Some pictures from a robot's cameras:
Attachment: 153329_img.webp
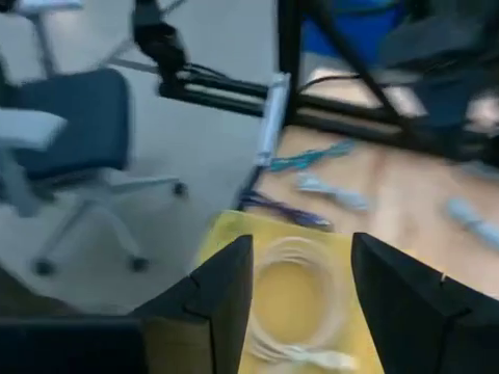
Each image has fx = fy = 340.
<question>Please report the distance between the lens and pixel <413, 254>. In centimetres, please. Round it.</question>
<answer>Roughly 44 cm.</answer>
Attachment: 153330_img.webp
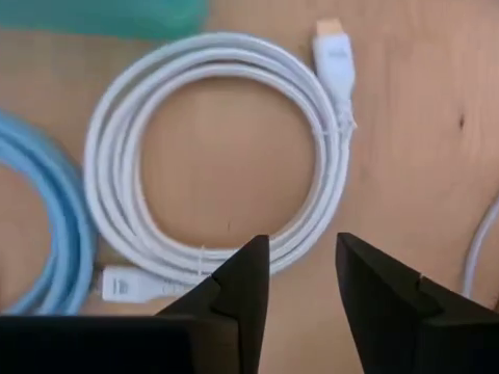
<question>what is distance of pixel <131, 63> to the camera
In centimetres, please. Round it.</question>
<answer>Roughly 19 cm.</answer>
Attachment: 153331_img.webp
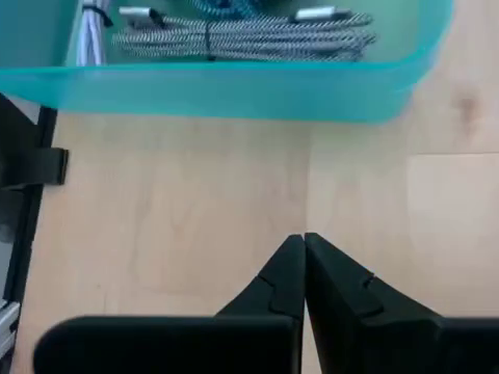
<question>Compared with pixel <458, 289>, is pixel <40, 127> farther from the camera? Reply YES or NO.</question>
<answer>YES.</answer>
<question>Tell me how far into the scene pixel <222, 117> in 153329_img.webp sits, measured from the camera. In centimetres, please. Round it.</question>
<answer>Roughly 190 cm.</answer>
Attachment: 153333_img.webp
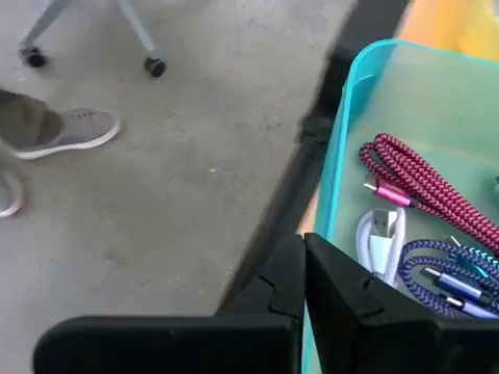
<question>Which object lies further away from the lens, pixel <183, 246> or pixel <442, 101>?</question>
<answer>Pixel <183, 246>.</answer>
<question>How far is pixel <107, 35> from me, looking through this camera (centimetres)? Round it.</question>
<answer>Roughly 117 cm.</answer>
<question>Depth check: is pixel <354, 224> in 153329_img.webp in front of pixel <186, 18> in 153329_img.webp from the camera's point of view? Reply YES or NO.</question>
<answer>YES.</answer>
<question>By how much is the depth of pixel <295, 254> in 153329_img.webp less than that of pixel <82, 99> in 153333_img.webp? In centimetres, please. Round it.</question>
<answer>67 cm.</answer>
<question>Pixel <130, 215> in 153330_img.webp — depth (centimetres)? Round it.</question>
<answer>Roughly 18 cm.</answer>
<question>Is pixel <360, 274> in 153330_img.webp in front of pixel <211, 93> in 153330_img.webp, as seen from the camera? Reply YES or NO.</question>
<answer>YES.</answer>
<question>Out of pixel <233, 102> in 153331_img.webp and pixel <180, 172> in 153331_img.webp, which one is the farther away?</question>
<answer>Pixel <180, 172> in 153331_img.webp.</answer>
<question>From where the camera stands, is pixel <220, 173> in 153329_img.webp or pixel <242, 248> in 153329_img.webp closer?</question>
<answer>Pixel <242, 248> in 153329_img.webp.</answer>
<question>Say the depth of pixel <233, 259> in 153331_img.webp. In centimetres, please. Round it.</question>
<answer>Roughly 17 cm.</answer>
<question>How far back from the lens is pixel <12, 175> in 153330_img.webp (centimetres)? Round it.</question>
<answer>Roughly 19 cm.</answer>
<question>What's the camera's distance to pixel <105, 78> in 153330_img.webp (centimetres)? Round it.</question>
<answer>Roughly 19 cm.</answer>
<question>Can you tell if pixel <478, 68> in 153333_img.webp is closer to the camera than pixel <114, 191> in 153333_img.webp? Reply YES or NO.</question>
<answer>YES.</answer>
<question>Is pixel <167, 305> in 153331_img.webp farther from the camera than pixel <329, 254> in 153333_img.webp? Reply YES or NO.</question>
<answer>YES.</answer>
